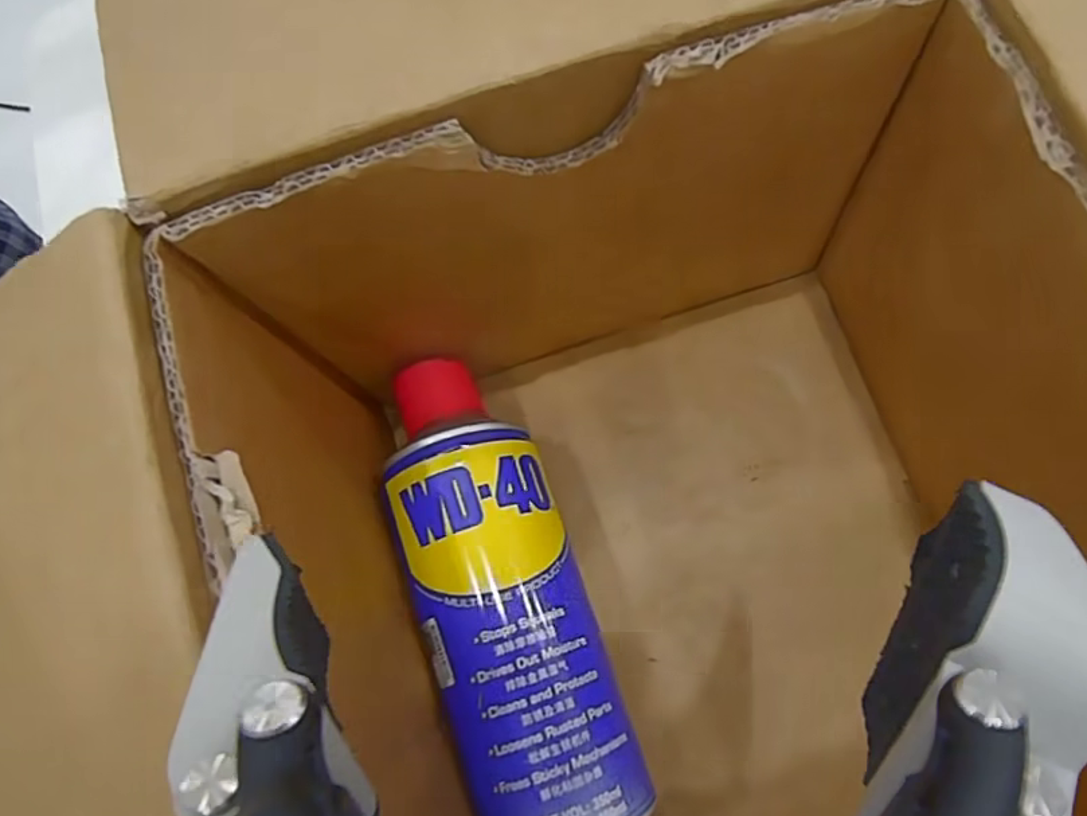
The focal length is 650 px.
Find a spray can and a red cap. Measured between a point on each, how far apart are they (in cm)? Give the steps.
Spray can: pixel (551, 758), depth ≈ 21.6 cm
Red cap: pixel (431, 389), depth ≈ 25.2 cm
Difference across the image ≈ 14.0 cm
Depth difference = 25.2 − 21.6 = 3.6 cm
Distance = √(difference across the image² + depth difference²) = √(14.0² + 3.6²) = 14.5 cm
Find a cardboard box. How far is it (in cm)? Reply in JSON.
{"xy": [808, 215], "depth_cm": 25.3}
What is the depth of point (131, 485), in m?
0.140
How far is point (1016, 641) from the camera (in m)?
0.080
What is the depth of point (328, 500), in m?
0.204
